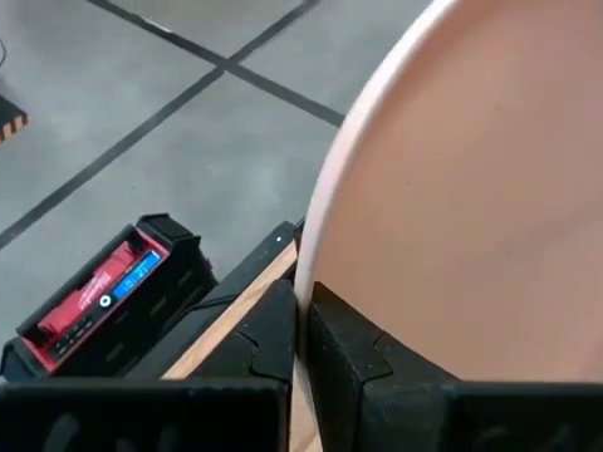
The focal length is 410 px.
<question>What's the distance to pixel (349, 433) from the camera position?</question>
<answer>67 mm.</answer>
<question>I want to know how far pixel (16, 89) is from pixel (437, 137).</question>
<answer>2578 mm.</answer>
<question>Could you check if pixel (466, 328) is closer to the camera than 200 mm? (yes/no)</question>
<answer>Yes.</answer>
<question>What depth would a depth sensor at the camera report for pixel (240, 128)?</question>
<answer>1772 mm.</answer>
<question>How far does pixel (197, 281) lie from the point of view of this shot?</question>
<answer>1131 mm.</answer>
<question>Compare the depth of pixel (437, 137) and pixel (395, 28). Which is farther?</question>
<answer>Pixel (395, 28).</answer>
